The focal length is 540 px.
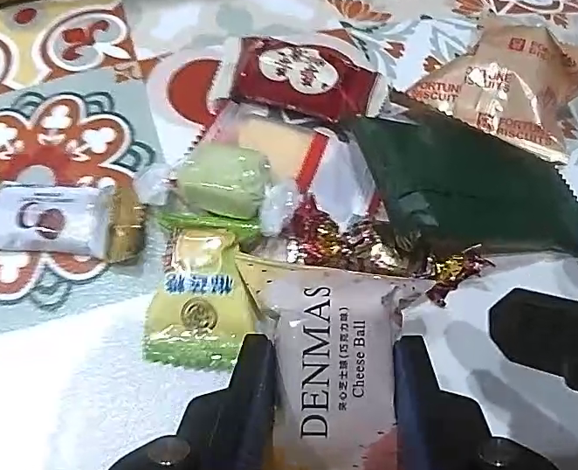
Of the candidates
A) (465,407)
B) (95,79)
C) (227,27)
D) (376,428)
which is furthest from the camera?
(227,27)

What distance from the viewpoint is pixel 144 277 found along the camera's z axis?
154mm

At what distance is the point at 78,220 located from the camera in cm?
14.9

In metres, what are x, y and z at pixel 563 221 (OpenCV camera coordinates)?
(0.092, -0.004, 0.163)

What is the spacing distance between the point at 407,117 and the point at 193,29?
10.3cm

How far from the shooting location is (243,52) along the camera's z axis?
18.6 centimetres

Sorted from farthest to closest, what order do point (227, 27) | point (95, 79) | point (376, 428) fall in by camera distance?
point (227, 27) > point (95, 79) > point (376, 428)

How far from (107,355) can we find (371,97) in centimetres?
12.3

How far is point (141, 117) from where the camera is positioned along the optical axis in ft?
0.611

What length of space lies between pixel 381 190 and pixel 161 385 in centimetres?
8.4

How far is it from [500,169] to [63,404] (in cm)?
14.8

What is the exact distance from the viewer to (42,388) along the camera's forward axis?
13.3cm

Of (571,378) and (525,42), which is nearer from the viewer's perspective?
(571,378)

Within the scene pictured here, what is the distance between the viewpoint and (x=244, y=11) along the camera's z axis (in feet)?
0.742

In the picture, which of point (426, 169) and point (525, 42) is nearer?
point (426, 169)

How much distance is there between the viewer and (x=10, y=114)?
181 mm

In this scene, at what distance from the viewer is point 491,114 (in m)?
0.172

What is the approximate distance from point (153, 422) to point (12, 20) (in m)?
0.188

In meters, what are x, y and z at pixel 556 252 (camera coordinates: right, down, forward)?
(0.094, 0.007, 0.173)

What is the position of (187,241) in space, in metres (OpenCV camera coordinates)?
(-0.028, 0.002, 0.145)

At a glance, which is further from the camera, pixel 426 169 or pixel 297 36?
pixel 297 36

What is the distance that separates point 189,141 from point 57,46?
0.081m

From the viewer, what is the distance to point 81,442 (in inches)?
5.01
